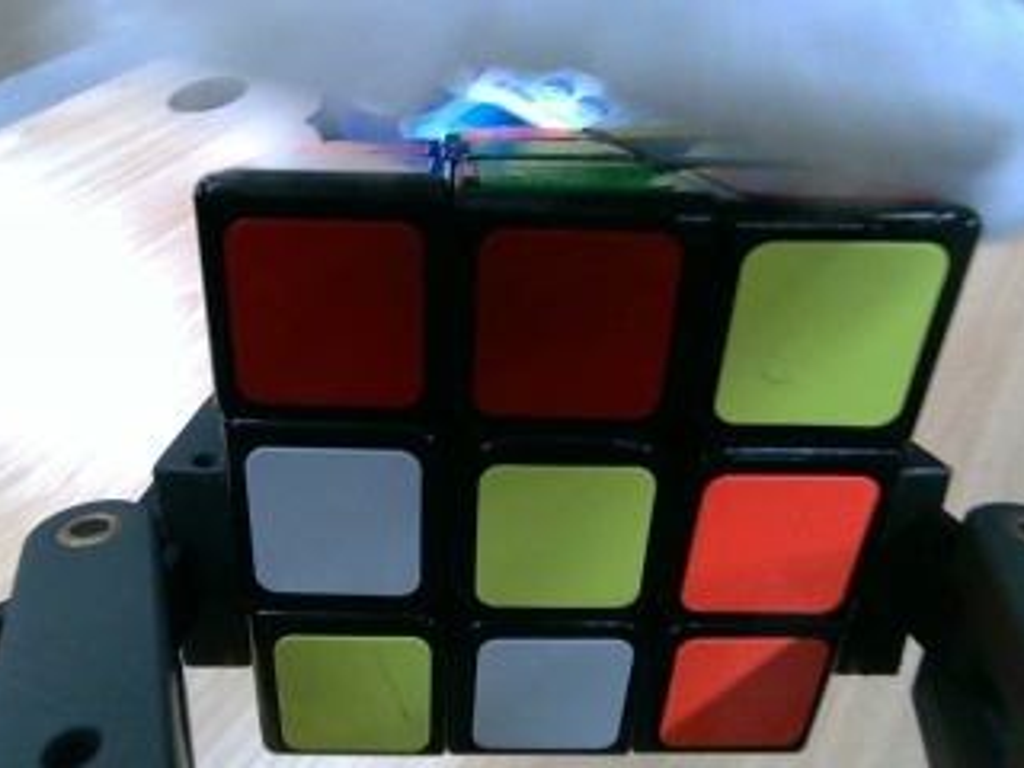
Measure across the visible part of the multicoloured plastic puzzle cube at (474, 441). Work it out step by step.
Real span ~ 6.5 cm
Endpoints: (228, 444), (906, 436)
Span in the image = sqrt((906 - 228)**2 + (444 - 436)**2) = 678 px
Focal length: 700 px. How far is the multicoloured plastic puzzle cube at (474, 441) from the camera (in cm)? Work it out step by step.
Depth = focal length * real span / span in the image = 700 * 6.5 / 678 = 6.7 cm
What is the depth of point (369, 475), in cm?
6.8
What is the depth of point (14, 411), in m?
0.25
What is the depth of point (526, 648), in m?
0.07
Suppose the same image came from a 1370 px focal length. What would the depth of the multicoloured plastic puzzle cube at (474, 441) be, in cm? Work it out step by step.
Depth = focal length * real span / span in the image = 1370 * 6.5 / 678 = 13.1 cm
